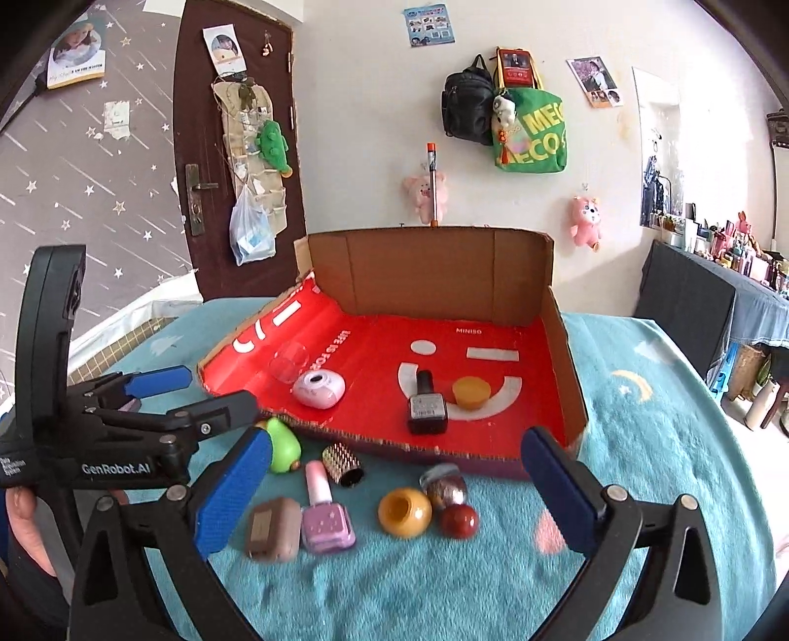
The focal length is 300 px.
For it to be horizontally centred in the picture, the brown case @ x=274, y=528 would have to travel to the right.
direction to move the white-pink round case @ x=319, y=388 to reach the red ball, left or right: right
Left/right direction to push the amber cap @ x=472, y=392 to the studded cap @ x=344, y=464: left.
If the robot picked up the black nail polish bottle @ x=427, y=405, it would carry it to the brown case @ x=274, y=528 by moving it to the left in the frame.
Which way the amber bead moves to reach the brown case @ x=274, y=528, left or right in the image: left.
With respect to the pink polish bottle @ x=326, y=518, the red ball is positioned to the right in the frame.
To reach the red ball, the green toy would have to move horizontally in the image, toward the right.
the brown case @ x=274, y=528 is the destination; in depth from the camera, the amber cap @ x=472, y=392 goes closer
